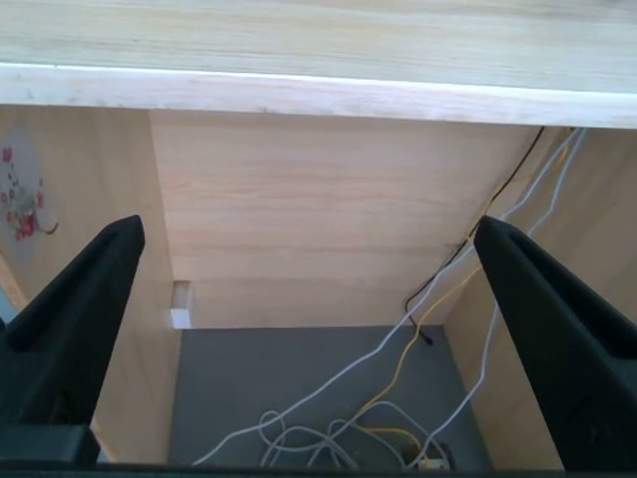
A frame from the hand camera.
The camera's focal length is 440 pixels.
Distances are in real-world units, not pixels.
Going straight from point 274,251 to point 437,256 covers 0.386 meters.
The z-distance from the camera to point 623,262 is 0.730 meters.
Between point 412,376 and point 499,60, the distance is 1.012 meters.
